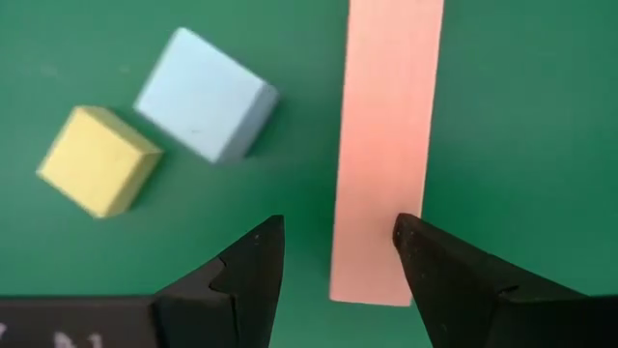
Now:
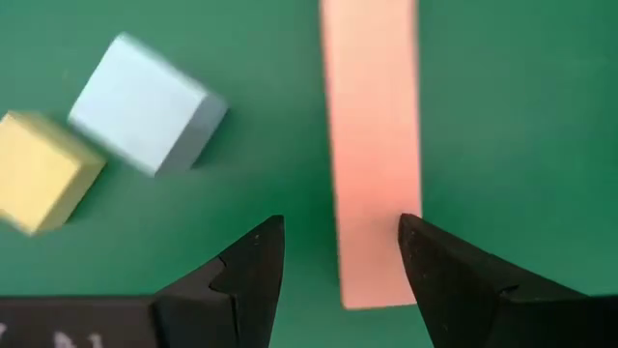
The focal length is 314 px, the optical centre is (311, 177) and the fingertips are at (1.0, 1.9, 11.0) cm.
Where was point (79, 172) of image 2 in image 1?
[140, 162]
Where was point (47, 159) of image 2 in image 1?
[111, 149]
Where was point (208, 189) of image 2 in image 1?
[256, 179]
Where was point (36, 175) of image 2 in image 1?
[100, 163]
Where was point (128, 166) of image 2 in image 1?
[187, 155]
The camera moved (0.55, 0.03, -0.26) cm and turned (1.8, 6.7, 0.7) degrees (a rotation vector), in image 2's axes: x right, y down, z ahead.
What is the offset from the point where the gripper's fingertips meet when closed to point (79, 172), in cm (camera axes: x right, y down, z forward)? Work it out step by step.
Match in image 1: (140, 162)
Lens distortion: small, but the shift is too small to rely on once the turn is undone
Depth by eye ≈ 10.3 cm
Right of the camera = (x - centre x) * depth / focal length = (79 - 311) * 10.3 / 314 = -7.6 cm
Down from the camera = (y - centre y) * depth / focal length = (172 - 177) * 10.3 / 314 = -0.2 cm
From the fingertips = (right, down, depth) - fingertips = (-7.6, -0.2, 10.3) - (1.0, 1.9, 11.0) = (-8.6, -2.1, -0.7) cm
Between the fingers? no
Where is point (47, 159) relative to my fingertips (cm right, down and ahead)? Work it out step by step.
Match in image 1: (111, 149)
Lens distortion: small
Corrected for the turn = (111, 149) rotated by (-1.8, -6.7, -0.7) degrees = (55, 160)
Shift in x = 55 - 47 = 8 px, too small to triangulate
Depth by eye ≈ 9.9 cm
Right of the camera = (x - centre x) * depth / focal length = (47 - 311) * 9.9 / 314 = -8.3 cm
Down from the camera = (y - centre y) * depth / focal length = (159 - 177) * 9.9 / 314 = -0.6 cm
From the fingertips = (right, down, depth) - fingertips = (-8.3, -0.6, 9.9) - (1.0, 1.9, 11.0) = (-9.3, -2.5, -1.1) cm
Between the fingers? no
